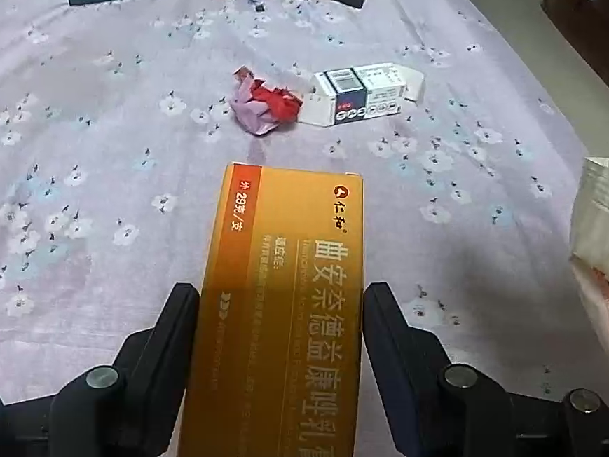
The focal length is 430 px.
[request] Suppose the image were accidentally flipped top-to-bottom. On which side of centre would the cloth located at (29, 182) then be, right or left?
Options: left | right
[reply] left
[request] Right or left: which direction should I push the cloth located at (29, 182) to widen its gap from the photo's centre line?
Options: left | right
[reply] left
